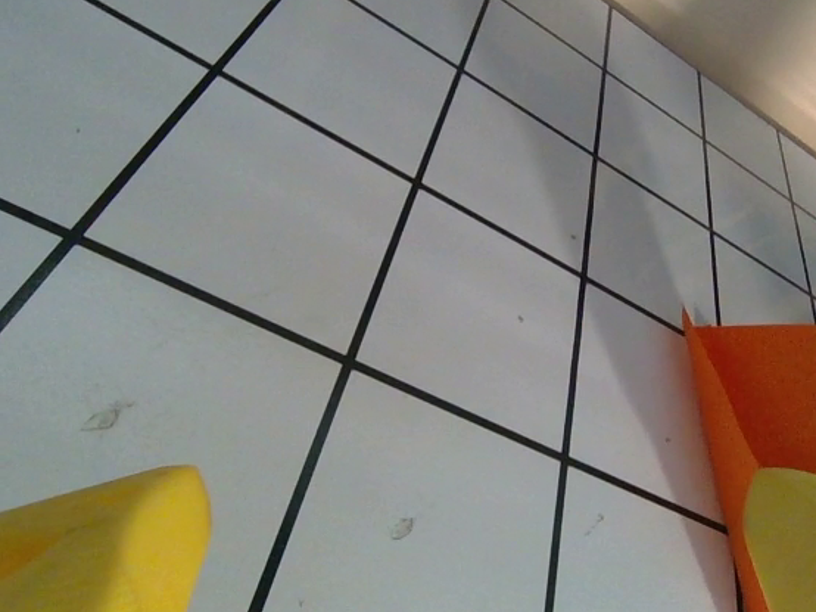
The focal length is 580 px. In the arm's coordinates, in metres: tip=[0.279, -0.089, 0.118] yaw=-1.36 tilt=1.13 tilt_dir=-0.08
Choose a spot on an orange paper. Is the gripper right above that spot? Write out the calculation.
Orange paper: pixel (766, 378)
Going straight down, the gripper lands at: (285, 575)
Offset right in the image ≈ 0.205 m
Offset up in the image ≈ 0.094 m
Image right, in the arm's axes = (cos(yaw), sin(yaw)) = (cos(-1.36), sin(-1.36)) = (0.209, -0.978)
Image up, in the arm's axes = (-sin(yaw), cos(yaw)) = (0.978, 0.209)
Move = offset right × image right + offset up × image up = 0.205 × (0.209, -0.978) + 0.094 × (0.978, 0.209) = (0.135, -0.181) m
New position = tip + move = (0.279, -0.089) + (0.135, -0.181) = (0.414, -0.270) m
Length of the move = √(0.135² + (-0.181)²) = 0.226 m
Lined up (within 0.02 m)? 0.226 ≥ 0.02, so no
